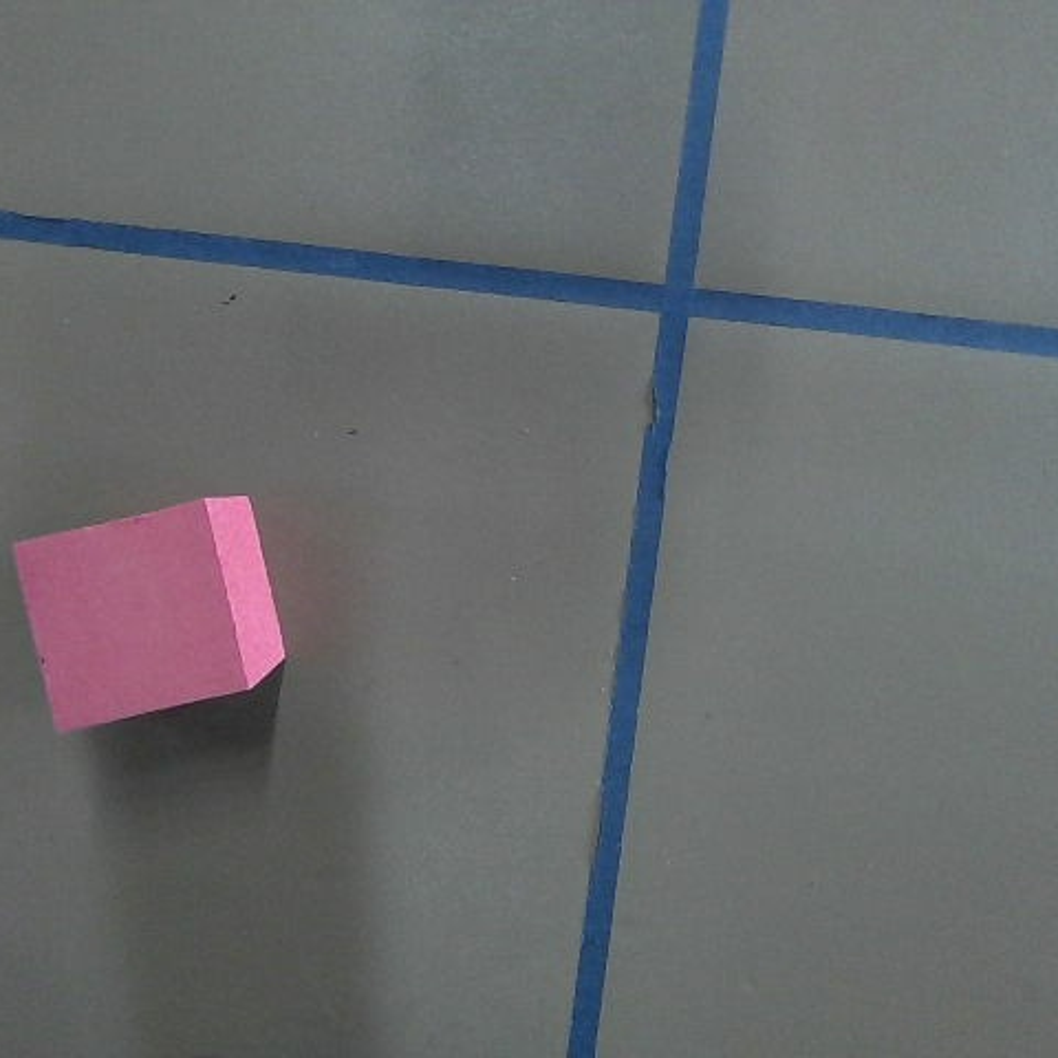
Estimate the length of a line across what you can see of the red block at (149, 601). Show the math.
Actual size ≈ 5.8 cm
Edges: (130, 520), (174, 706)
Size in the image = sqrt((174 - 130)^2 + (706 - 520)^2) = 191 px
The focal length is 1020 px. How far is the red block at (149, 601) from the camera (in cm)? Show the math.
Distance from the camera = focal length * actual size / size in the image = 1020 * 5.8 / 191 = 31.0 cm
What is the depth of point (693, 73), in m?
0.361
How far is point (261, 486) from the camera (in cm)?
36.8
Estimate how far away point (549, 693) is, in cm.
36.7
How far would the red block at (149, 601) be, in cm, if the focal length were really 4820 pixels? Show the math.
Distance from the camera = focal length * actual size / size in the image = 4820 * 5.8 / 191 = 146.4 cm
